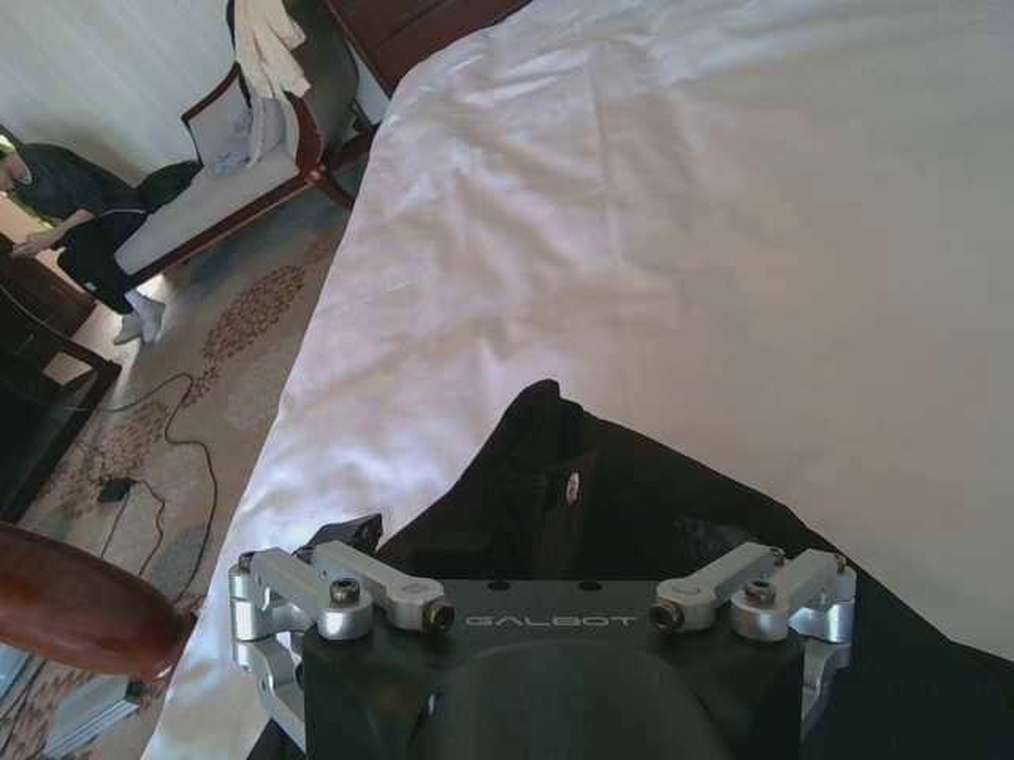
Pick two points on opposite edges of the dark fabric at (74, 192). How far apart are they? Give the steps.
Physical size: about 31.2 cm
Endpoints: (64, 219), (86, 162)
Apparent size = sqrt((86 - 64)^2 + (219 - 162)^2) = 61 px
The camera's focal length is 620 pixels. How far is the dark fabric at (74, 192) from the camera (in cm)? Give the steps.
Depth = focal length * physical size / apparent size = 620 * 31.2 / 61 = 317.1 cm
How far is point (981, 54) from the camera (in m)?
0.471
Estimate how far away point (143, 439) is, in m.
2.486
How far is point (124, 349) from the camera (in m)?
3.434
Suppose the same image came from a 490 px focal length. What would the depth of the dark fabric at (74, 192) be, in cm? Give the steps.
Depth = focal length * physical size / apparent size = 490 * 31.2 / 61 = 250.6 cm
